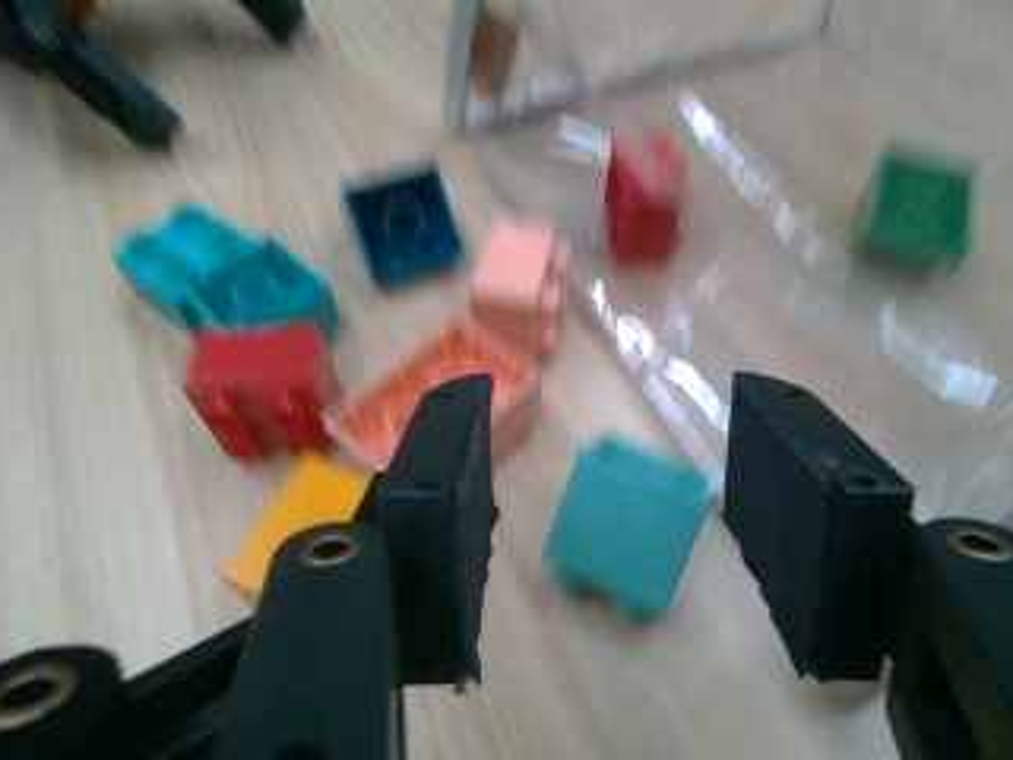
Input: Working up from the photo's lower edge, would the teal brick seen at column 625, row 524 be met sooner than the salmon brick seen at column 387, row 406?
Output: Yes
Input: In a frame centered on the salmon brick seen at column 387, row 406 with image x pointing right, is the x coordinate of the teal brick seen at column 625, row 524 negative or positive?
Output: Positive
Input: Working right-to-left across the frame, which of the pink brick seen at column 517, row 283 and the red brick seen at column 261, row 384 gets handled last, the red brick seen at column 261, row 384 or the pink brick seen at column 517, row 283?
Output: The red brick
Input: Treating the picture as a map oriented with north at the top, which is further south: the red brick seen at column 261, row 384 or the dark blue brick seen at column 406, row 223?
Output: The red brick
